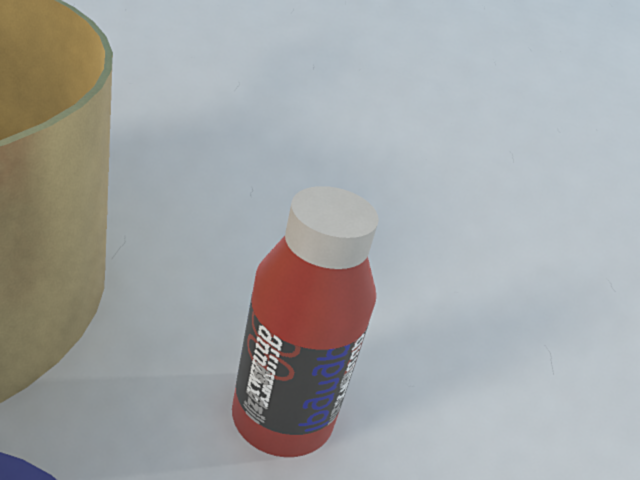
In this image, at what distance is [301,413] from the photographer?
0.243 m

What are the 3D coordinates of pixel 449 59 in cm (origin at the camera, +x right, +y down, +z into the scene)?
(14.2, -19.9, 70.2)

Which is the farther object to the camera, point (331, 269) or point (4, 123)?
point (4, 123)

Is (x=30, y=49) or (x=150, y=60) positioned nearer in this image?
(x=30, y=49)

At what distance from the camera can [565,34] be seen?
0.887 metres

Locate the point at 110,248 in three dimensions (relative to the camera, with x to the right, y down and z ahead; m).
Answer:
(-0.112, 0.005, 0.341)

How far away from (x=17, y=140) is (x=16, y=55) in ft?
0.506

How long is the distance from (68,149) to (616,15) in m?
1.063

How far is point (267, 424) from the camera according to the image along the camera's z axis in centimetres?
24.9

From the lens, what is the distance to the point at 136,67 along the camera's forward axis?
52.8 centimetres

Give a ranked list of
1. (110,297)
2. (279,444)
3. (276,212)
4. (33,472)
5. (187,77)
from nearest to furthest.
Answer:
1. (33,472)
2. (279,444)
3. (110,297)
4. (276,212)
5. (187,77)

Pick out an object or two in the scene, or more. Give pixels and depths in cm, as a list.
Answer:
- bottle [306,323]: 21.6 cm

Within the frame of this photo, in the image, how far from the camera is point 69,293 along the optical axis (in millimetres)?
262

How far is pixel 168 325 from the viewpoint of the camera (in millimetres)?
305

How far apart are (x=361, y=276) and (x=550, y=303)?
20.2 centimetres

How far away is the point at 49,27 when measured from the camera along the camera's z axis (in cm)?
30.7

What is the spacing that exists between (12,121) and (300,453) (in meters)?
0.236

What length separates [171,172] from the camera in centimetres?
41.2
